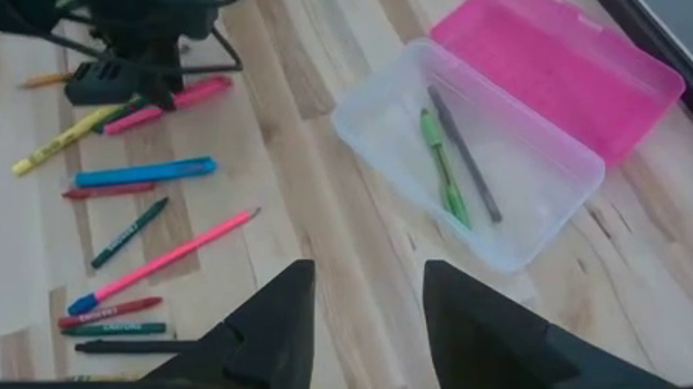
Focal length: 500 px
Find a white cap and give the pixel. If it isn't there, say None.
None
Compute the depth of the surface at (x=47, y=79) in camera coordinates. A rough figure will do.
53 centimetres.
